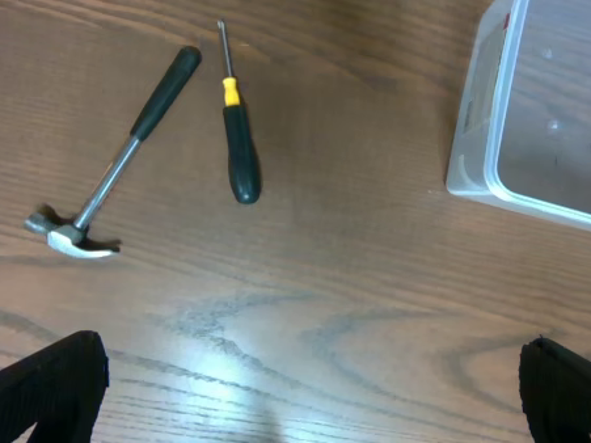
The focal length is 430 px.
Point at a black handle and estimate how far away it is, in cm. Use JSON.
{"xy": [188, 60], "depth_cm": 33.4}
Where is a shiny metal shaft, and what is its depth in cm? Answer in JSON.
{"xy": [126, 154], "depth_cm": 33.0}
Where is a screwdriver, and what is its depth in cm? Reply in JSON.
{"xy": [243, 163], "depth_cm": 32.8}
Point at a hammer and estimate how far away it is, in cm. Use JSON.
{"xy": [66, 231], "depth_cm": 31.6}
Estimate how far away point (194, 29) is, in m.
0.34
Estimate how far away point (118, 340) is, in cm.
32.5
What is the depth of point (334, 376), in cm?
33.9
